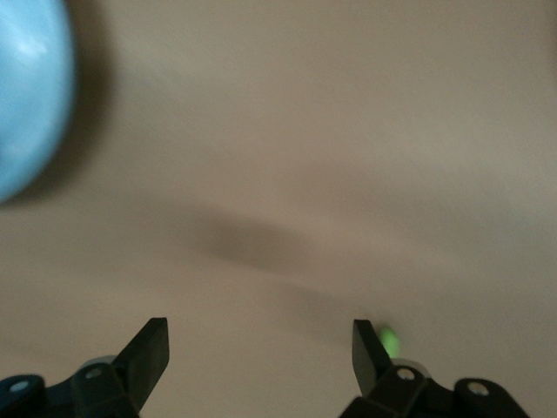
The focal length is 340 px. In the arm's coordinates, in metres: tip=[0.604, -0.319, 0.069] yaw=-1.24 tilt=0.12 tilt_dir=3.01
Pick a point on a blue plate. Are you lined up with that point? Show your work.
Blue plate: at (37, 63)
Where the gripper would land: (272, 280)
Gap right in the picture ~ -0.141 m
Gap up in the picture ~ 0.146 m
Picture right, in the arm's axes = (cos(yaw), sin(yaw)) = (cos(-1.24), sin(-1.24)) = (0.325, -0.946)
Picture up, in the arm's axes = (-sin(yaw), cos(yaw)) = (0.946, 0.325)
Move = gap right * picture right + gap up * picture up = -0.141 * (0.325, -0.946) + 0.146 * (0.946, 0.325) = (0.092, 0.181) m
New position = tip + move = (0.604, -0.319) + (0.092, 0.181) = (0.696, -0.138) m
Length of the move = sqrt(0.092**2 + 0.181**2) = 0.203 m
Lined up (within 0.02 m)? 0.203 >= 0.02, so no
